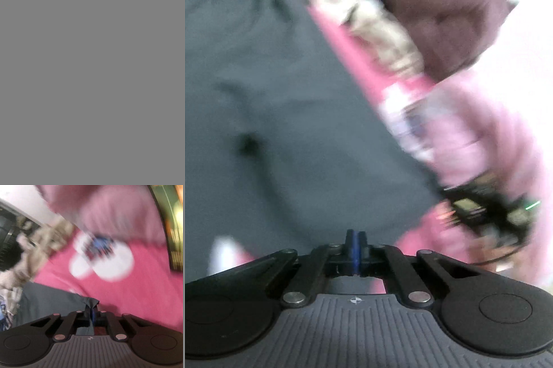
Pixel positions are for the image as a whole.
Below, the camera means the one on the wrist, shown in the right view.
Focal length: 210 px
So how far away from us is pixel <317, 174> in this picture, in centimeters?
20.2cm

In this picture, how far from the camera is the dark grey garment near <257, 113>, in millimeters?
154mm

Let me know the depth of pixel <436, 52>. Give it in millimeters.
721mm

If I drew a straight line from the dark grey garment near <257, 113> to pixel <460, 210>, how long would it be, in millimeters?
312mm

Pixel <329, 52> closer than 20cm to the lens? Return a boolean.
false

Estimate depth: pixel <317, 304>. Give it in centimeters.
5.7cm

